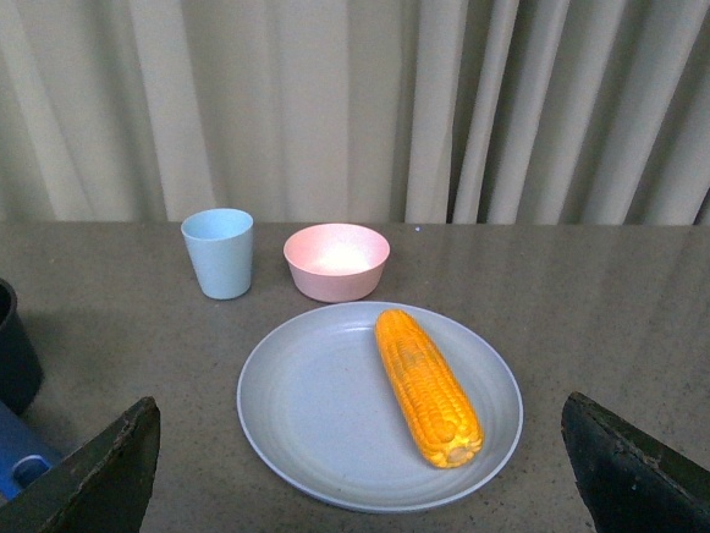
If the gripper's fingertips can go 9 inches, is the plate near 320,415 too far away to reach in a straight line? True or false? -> true
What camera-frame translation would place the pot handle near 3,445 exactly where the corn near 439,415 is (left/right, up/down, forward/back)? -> right by 10.4 inches, up by 0.1 inches and forward by 2.6 inches
